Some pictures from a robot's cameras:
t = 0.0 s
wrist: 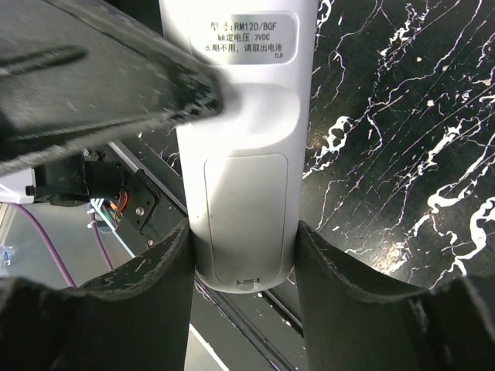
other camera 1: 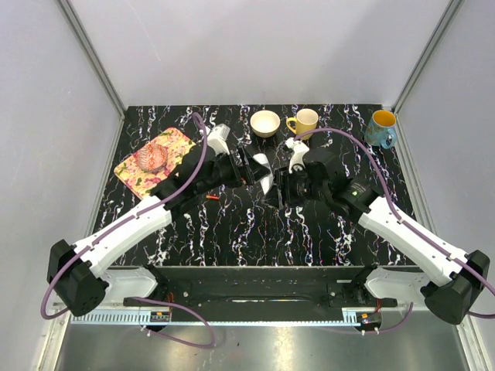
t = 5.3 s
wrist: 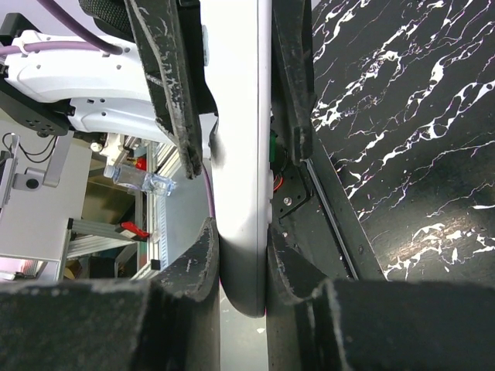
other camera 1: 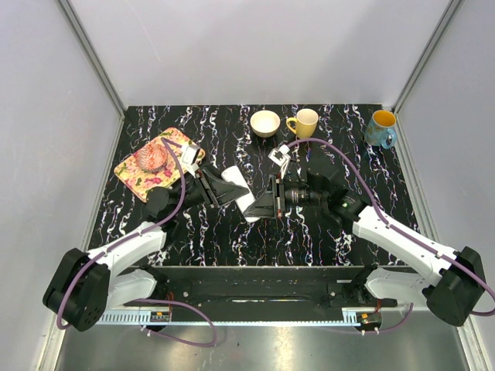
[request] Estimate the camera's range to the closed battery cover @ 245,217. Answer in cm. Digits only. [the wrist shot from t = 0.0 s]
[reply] 11.2
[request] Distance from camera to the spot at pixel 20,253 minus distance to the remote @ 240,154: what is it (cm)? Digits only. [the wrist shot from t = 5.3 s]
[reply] 176.9
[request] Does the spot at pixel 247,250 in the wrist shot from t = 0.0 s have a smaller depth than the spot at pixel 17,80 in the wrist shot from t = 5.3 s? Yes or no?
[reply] Yes.
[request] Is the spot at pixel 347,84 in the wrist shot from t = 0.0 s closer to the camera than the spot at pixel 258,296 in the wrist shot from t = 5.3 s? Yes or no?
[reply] No.
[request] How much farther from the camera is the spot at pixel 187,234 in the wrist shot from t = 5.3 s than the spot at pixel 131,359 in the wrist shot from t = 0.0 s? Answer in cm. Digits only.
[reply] 66.8
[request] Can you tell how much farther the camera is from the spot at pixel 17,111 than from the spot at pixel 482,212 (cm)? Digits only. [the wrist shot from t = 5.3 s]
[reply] 5.2
